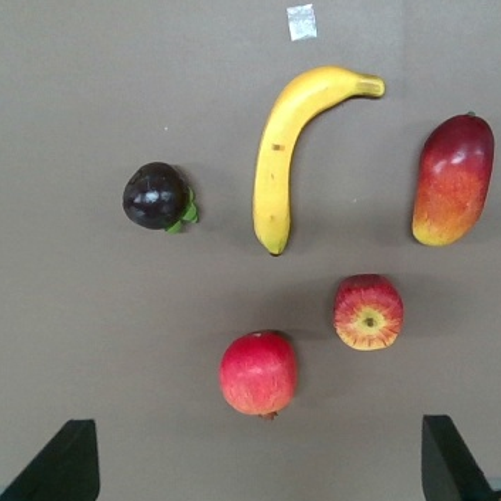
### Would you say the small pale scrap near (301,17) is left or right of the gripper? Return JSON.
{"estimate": "right"}

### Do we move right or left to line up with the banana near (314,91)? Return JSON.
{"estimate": "right"}

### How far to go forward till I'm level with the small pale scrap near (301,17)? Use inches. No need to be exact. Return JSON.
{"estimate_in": 14}

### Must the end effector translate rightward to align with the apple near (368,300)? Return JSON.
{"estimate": true}

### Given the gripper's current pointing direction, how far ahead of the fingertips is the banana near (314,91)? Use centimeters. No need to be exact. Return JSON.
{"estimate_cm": 34}

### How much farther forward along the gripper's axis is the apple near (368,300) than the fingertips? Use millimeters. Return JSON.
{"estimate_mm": 331}

